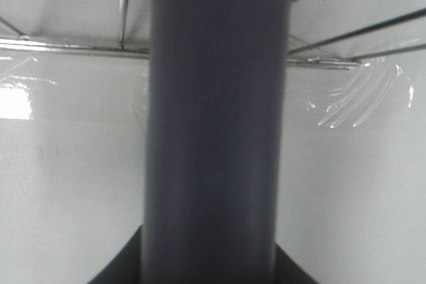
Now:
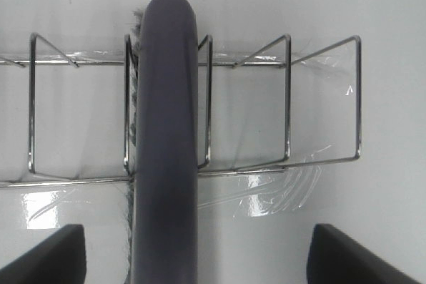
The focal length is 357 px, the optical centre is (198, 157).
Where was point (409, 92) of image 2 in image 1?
out of view
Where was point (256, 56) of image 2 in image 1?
out of view
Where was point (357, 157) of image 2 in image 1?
out of view
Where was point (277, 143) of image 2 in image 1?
[349, 22]
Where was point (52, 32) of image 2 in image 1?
out of view
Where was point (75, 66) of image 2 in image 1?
out of view
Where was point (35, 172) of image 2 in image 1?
out of view
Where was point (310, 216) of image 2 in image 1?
[371, 135]
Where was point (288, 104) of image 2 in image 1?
out of view
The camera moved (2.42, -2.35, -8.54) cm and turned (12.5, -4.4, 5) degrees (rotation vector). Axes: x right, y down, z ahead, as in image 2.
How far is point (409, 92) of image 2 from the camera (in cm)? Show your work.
Same point in image 1: out of view, so can't triangulate
Depth by eye ≈ 28.6 cm
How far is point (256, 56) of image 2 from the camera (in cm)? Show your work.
Same point in image 1: out of view, so can't triangulate
Depth by eye ≈ 26.6 cm
